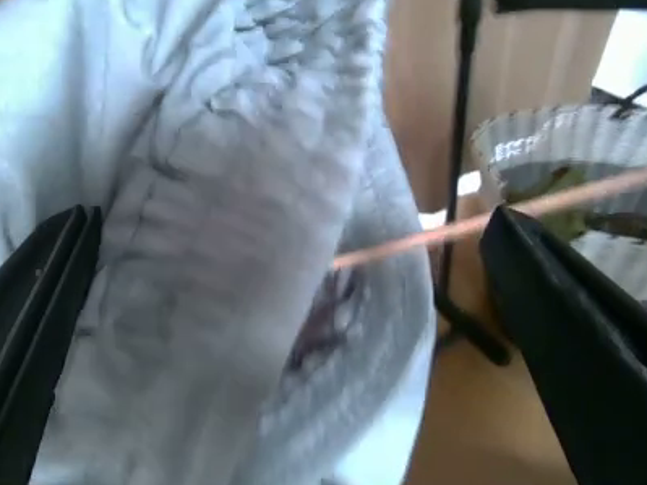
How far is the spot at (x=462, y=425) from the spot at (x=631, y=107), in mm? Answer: 737mm
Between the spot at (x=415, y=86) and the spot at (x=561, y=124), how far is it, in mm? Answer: 325mm
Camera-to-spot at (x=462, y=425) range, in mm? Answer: 1205mm
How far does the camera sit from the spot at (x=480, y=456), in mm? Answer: 1153mm
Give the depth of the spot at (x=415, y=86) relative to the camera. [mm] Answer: 1123mm
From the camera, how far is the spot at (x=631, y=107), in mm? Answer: 1143mm
